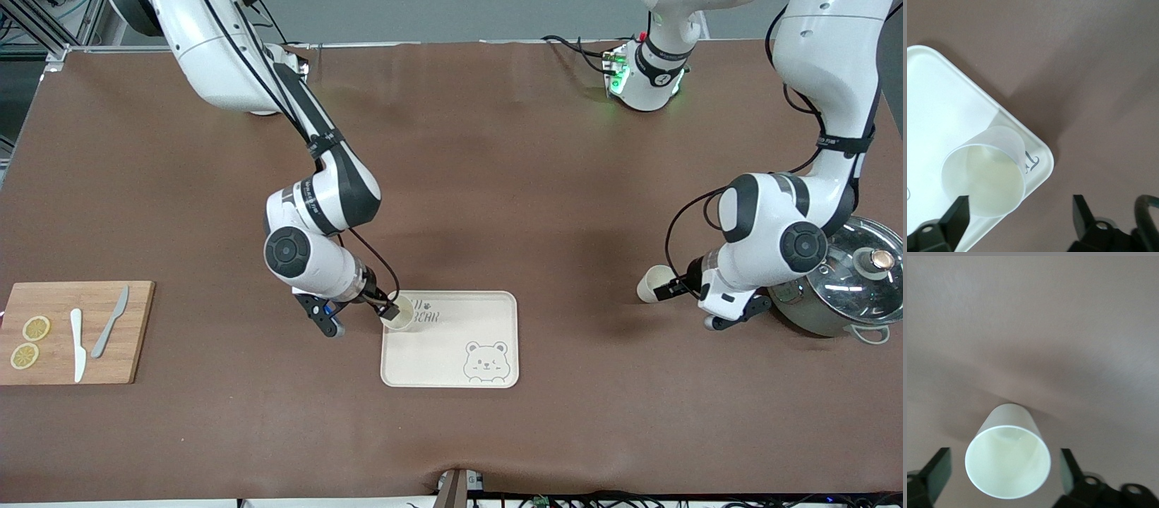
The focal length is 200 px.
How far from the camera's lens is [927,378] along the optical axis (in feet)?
0.770

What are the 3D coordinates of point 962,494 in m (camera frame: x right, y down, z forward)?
(-0.101, 0.162, 0.282)

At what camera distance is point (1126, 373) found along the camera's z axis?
0.256m

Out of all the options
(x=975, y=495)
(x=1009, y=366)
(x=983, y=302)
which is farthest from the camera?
(x=975, y=495)

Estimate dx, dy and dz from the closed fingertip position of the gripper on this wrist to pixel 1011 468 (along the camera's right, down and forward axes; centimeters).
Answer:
(0.0, 2.7, 4.8)

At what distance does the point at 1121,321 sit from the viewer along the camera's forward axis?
239mm

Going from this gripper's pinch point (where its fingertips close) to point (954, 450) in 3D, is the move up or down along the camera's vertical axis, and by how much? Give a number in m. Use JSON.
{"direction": "down", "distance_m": 0.027}

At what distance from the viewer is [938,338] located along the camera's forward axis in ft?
0.736

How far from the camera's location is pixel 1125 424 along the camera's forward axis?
0.274 m

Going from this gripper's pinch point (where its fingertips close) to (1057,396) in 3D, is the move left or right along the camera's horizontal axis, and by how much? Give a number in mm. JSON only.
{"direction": "right", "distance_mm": 52}

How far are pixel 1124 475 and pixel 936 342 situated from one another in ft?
1.009

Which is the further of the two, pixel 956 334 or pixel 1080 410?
pixel 1080 410

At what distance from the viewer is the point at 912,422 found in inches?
9.72

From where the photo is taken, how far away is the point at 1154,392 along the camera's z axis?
0.266m

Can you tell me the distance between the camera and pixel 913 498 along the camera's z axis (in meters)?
0.083

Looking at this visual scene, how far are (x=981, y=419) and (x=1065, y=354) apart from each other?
5.15 inches

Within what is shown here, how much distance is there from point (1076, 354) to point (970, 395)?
0.449 ft

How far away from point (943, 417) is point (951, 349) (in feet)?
0.290

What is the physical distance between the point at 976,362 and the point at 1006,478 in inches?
5.14

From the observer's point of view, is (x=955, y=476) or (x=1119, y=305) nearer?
(x=1119, y=305)

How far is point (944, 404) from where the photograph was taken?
245 mm

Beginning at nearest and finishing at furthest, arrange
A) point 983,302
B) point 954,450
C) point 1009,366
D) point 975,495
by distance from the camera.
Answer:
point 983,302
point 1009,366
point 954,450
point 975,495

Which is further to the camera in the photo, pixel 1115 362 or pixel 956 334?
pixel 1115 362

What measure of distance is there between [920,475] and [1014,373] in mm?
153

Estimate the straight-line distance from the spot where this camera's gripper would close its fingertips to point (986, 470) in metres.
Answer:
0.046

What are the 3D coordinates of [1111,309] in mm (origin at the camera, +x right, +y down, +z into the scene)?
(87, -81, 235)

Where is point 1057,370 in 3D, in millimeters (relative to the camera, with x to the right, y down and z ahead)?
(29, -13, 247)
